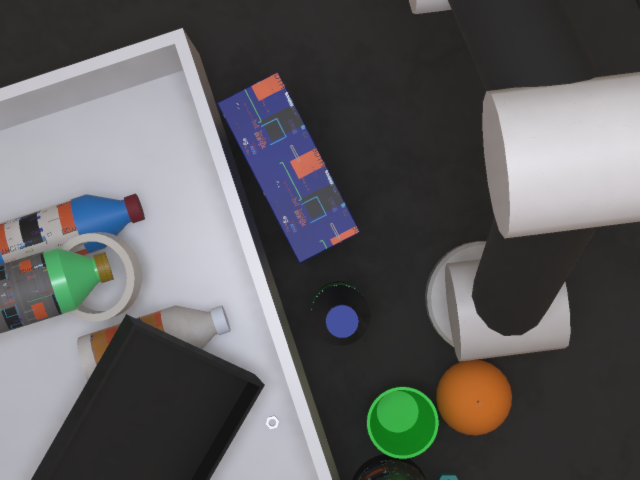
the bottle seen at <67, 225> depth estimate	1.34 m
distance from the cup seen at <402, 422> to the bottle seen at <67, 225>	0.42 m
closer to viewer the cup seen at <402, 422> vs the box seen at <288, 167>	the box
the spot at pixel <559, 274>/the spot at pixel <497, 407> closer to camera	the spot at pixel <559, 274>
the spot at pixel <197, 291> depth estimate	1.40 m
